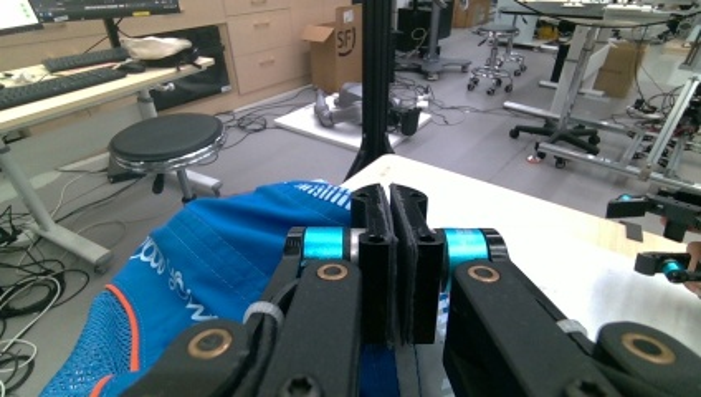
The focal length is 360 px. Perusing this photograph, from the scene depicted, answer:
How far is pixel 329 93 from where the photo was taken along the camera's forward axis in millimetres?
2992

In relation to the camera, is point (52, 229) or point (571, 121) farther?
point (571, 121)

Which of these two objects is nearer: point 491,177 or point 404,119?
point 491,177

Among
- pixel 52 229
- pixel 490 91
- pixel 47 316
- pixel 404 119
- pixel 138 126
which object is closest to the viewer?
pixel 138 126

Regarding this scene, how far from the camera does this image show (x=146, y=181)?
1911mm

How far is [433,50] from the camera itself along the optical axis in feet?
11.826

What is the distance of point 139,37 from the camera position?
83.70 inches

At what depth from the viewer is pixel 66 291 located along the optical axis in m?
1.279

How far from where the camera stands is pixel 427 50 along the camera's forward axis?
146.75 inches

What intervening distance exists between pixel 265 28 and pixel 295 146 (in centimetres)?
112.9

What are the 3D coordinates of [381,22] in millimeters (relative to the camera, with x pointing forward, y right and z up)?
(1240, 111, 607)

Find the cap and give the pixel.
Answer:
[207,273]

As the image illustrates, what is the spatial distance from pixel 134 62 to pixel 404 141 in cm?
149.2

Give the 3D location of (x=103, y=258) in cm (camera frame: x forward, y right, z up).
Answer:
(132.4, -91.6, -23.0)

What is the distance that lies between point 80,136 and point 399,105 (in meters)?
1.703

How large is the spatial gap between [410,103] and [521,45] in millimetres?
2666

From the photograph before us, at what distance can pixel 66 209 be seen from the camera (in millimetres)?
1710

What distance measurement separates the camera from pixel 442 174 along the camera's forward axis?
710 millimetres
